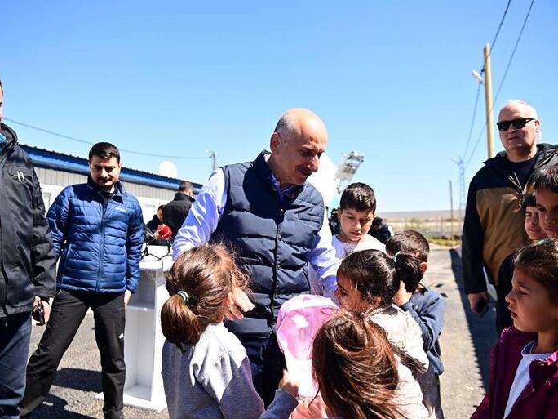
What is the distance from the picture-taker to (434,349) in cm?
241

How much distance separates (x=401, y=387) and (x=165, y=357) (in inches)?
36.7

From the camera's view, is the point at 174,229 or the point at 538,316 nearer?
the point at 538,316

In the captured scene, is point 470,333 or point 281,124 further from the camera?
point 470,333

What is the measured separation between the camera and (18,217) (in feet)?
7.68

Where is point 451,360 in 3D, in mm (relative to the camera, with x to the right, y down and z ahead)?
(2165, 1895, 5651)

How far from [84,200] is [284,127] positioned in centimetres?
199

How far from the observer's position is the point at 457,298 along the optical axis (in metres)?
10.1

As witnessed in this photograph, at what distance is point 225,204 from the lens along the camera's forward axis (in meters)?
2.20

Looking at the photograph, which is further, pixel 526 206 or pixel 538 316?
pixel 526 206

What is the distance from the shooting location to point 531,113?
292cm

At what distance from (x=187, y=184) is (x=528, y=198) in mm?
5301

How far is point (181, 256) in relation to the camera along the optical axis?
183 cm

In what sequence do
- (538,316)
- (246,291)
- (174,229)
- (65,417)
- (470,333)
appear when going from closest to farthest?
1. (538,316)
2. (246,291)
3. (65,417)
4. (174,229)
5. (470,333)

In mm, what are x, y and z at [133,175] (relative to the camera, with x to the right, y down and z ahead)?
(-4524, -1064, 13770)

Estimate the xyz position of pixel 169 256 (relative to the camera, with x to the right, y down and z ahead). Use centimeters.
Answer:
(-100, 42, 404)

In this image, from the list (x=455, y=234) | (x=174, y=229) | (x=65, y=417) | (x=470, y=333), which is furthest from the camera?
(x=455, y=234)

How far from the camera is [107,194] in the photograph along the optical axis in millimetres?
3549

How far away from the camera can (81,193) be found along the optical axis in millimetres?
3489

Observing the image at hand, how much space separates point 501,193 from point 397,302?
139cm

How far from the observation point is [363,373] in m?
1.20

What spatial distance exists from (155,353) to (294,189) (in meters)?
2.32

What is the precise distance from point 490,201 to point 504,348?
1527 millimetres
